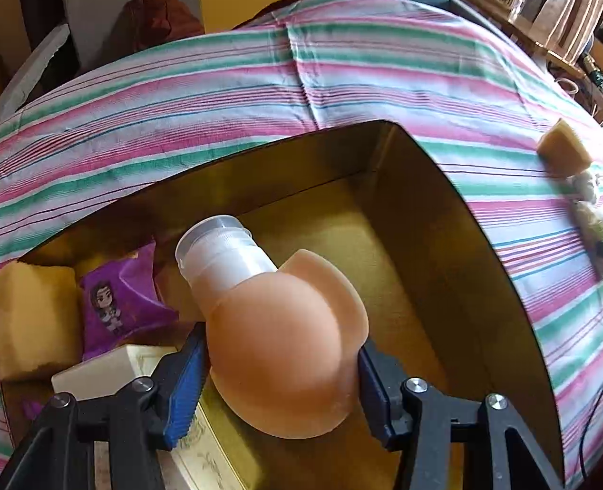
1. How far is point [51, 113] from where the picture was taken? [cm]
approx. 21.9 centimetres
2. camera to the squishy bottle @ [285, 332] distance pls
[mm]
approx. 93 millimetres
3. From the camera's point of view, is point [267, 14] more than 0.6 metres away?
no
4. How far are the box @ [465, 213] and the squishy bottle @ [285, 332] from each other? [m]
approx. 0.111 metres
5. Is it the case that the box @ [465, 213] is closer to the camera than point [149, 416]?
no
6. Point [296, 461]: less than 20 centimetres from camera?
yes
